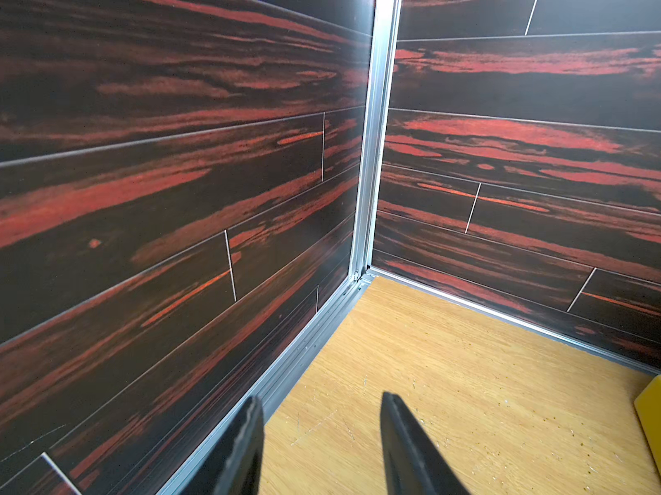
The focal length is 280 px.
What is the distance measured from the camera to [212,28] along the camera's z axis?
0.844 feet

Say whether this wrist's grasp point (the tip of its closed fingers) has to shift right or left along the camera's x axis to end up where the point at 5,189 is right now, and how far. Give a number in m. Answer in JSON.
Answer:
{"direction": "left", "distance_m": 0.205}

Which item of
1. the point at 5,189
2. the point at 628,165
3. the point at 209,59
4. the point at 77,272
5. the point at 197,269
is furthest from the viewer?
the point at 628,165

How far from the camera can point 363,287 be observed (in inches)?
27.06

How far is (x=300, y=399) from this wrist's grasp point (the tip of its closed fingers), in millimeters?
392

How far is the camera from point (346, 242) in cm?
68.9

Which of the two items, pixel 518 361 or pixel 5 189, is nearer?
pixel 5 189

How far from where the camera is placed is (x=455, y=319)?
61.1 cm

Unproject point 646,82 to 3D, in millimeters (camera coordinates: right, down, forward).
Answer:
(439, -216, 410)

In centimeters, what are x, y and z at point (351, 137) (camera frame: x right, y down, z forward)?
(4.0, -20.4, 55.7)

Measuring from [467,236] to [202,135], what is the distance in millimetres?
552

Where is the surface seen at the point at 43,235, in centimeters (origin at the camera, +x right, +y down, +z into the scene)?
(-20.7, -0.8, 19.1)

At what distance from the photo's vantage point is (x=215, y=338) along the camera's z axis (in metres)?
0.38

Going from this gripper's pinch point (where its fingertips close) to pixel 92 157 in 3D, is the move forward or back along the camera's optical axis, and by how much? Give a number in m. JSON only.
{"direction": "forward", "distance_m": 0.109}

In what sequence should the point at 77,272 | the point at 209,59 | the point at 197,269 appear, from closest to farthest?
1. the point at 77,272
2. the point at 209,59
3. the point at 197,269

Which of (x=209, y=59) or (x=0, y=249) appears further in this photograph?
(x=209, y=59)

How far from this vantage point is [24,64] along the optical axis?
6.40 inches

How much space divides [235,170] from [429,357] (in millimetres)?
453

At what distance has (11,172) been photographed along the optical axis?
0.17 metres

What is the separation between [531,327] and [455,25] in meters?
0.57

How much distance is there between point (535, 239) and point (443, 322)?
23.2 cm

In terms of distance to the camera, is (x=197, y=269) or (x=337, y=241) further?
(x=337, y=241)

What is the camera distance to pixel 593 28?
0.42 meters

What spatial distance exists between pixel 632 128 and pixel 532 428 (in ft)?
1.46

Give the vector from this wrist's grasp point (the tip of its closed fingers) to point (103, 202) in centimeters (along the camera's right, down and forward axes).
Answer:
(-18.1, -8.6, 12.3)

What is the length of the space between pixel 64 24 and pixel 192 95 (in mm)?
94

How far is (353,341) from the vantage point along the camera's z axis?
54.3cm
